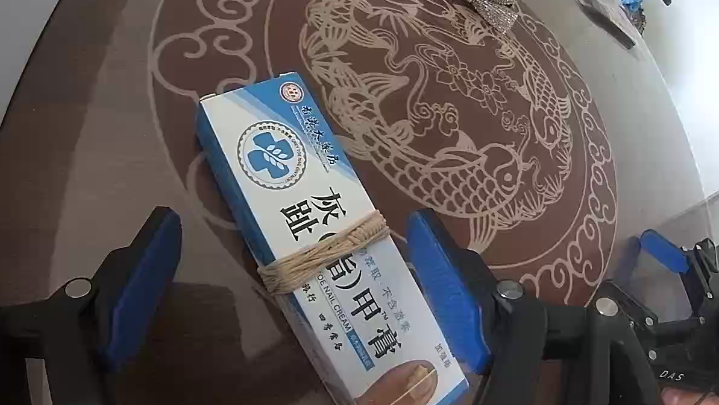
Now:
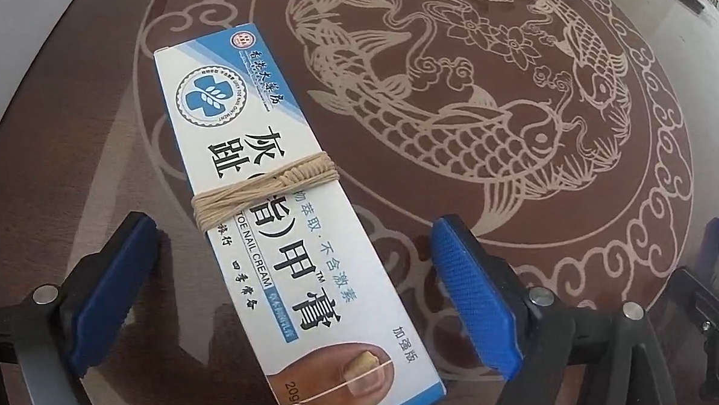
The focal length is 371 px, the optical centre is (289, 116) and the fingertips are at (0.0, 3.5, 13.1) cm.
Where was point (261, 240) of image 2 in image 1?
[338, 293]
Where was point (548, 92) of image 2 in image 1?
[512, 135]
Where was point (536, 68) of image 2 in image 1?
[503, 113]
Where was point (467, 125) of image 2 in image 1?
[456, 168]
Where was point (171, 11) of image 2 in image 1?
[181, 31]
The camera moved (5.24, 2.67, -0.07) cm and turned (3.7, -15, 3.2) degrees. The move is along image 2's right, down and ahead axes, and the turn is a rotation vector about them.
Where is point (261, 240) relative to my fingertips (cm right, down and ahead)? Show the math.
In image 1: (338, 293)
Lens distortion: large, but it has little effect on this depth
With the camera's turn undone = (338, 293) rotated by (-3.7, 15, -3.2) degrees = (459, 333)
Disparity in x = 459 - 261 = 198 px
Pixels from centre = 459 - 289 = 170 px
Depth = (focal length * move right - pixels from centre * move ahead) / disparity = (371 * 5.24 - 170 * (-0.07)) / 198 = (1944.04 - (-11.9)) / 198 = 1955.94 / 198 = 9.9 cm
Right of the camera = (x - centre x) * depth / focal length = (261 - 289) * 9.9 / 371 = -0.7 cm
Down from the camera = (y - centre y) * depth / focal length = (240 - 116) * 9.9 / 371 = 3.3 cm
Offset = (right, down, depth) - fingertips = (-0.7, 3.3, 9.9) - (0.0, 3.5, 13.1) = (-0.7, -0.2, -3.2) cm
If I closed now, would that point be between the fingertips? maybe
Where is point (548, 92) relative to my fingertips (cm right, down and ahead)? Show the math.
In image 1: (512, 135)
Lens distortion: large, but it has little effect on this depth
With the camera's turn undone = (512, 135) rotated by (-3.7, 15, -3.2) degrees = (677, 148)
Disparity in x = 677 - 548 = 129 px
Pixels from centre = 677 - 289 = 388 px
Depth = (focal length * move right - pixels from centre * move ahead) / disparity = (371 * 5.24 - 388 * (-0.07)) / 129 = (1944.04 - (-27.16)) / 129 = 1971.2 / 129 = 15.3 cm
Right of the camera ~ 12.9 cm
Down from the camera ~ -1.2 cm
Offset = (right, down, depth) - fingertips = (12.9, -1.2, 15.3) - (0.0, 3.5, 13.1) = (12.9, -4.7, 2.2) cm
If I closed now, would that point be between the fingertips? no
